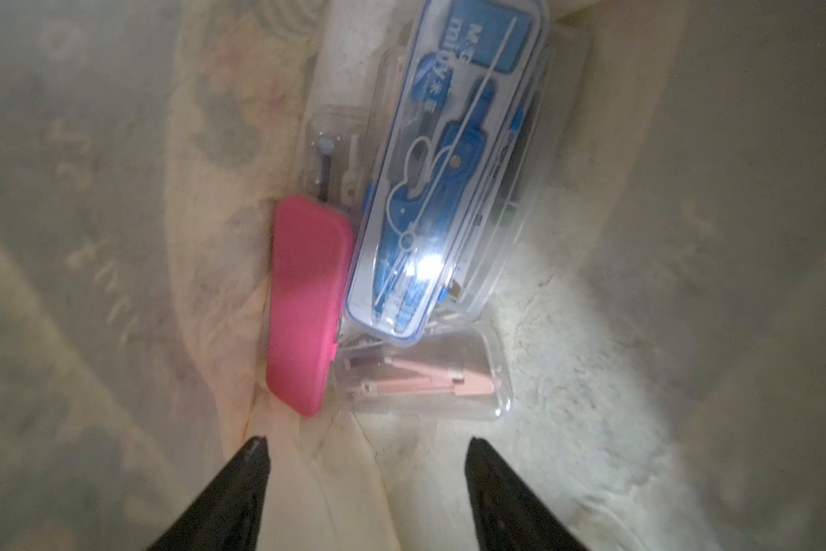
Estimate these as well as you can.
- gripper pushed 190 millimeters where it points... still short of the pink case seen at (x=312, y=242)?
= nope
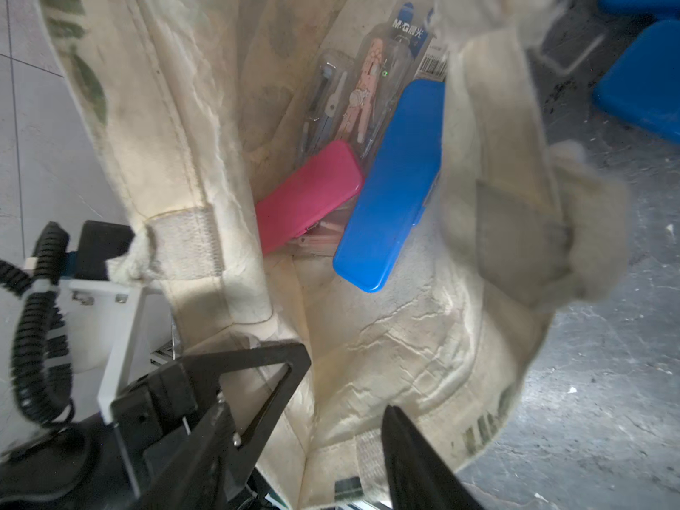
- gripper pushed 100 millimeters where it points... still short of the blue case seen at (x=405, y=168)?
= yep
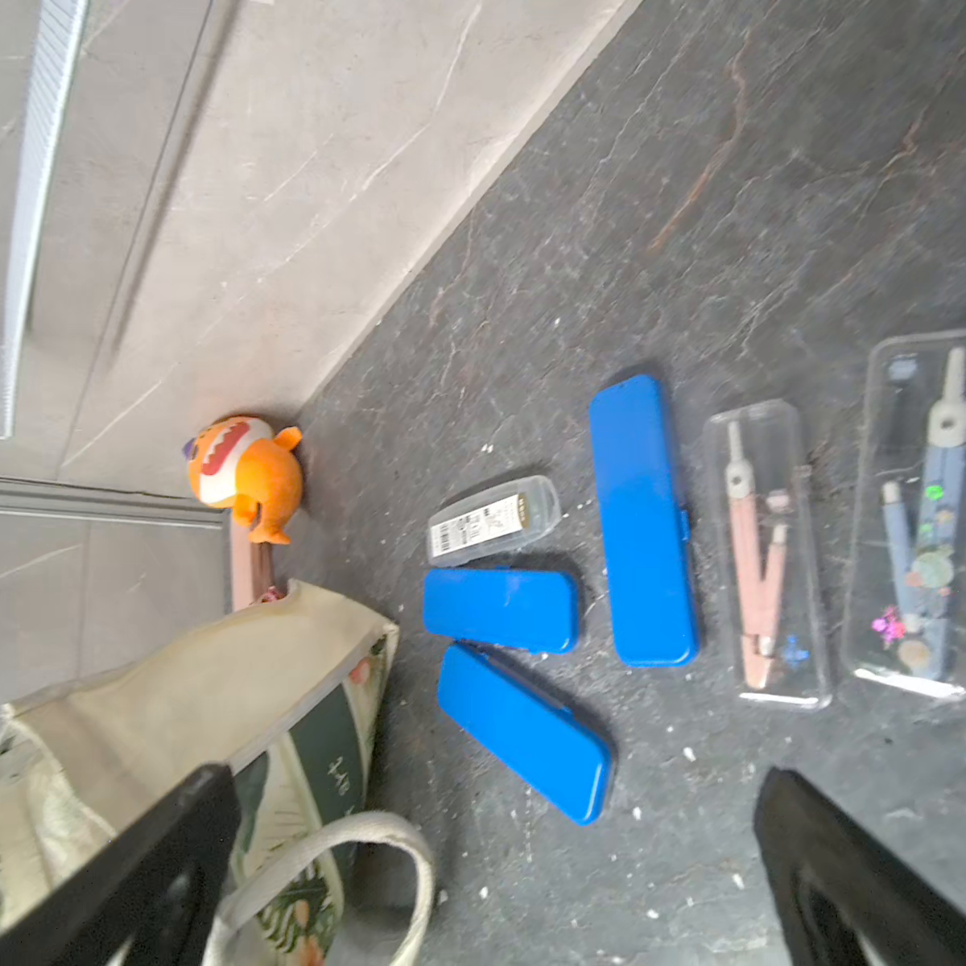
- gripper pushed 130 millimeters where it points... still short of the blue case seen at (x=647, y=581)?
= yep
